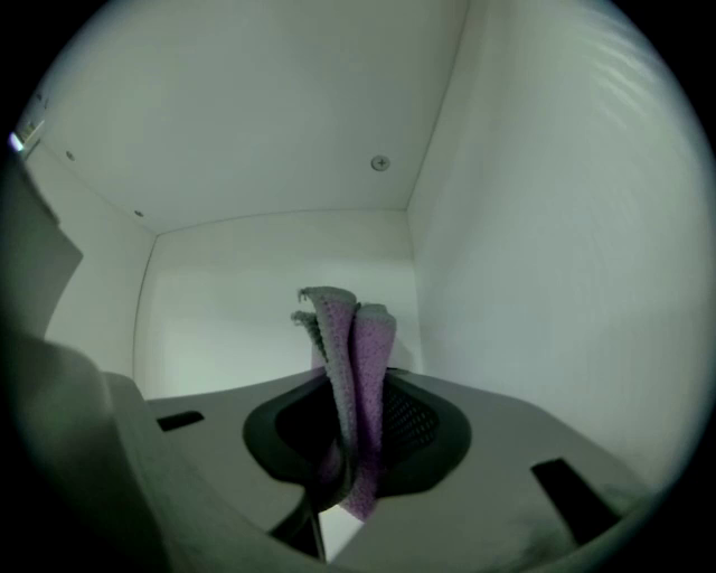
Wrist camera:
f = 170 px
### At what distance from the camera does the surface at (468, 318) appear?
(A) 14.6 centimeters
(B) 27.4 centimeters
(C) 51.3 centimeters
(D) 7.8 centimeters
D

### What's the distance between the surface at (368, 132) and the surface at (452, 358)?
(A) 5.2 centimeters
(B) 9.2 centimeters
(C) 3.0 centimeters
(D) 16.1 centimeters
D

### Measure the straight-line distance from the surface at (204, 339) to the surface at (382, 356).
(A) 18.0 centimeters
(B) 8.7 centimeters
A

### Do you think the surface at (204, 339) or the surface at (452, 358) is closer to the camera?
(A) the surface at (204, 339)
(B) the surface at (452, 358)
B

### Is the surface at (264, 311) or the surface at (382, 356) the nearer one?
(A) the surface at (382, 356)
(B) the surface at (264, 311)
A

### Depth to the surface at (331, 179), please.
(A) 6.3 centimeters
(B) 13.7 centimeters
B

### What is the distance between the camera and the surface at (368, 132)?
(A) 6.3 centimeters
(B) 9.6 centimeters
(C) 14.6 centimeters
B

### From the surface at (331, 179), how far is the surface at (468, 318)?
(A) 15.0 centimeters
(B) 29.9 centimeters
A

